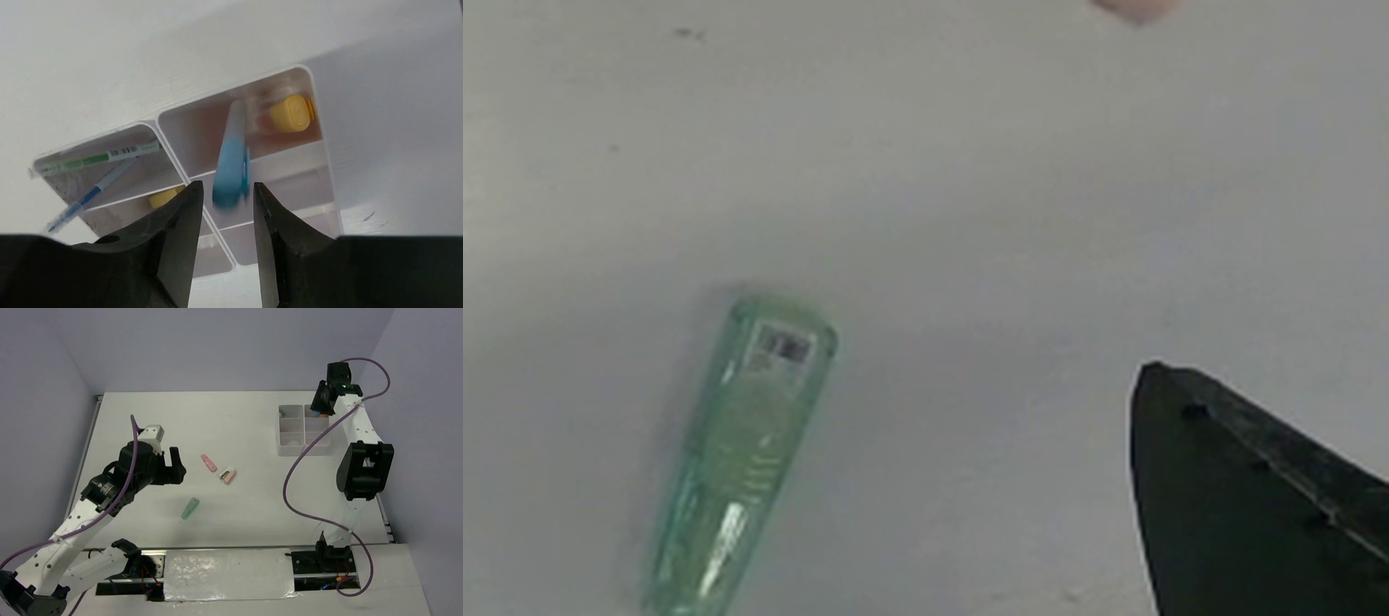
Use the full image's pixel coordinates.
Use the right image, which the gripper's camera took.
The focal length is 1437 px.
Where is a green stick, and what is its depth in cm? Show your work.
Position in the image: (734, 465)
Edge pixels: (684, 451), (779, 487)
Size in the image = √((779 - 684)² + (487 - 451)²) = 102 px
Actual size ≈ 2.5 cm
Distance = focal length × actual size / size in the image = 1437 × 2.5 / 102 = 35.2 cm
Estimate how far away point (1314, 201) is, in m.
0.398
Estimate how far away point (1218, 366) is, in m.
0.390
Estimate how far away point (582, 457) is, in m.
0.347
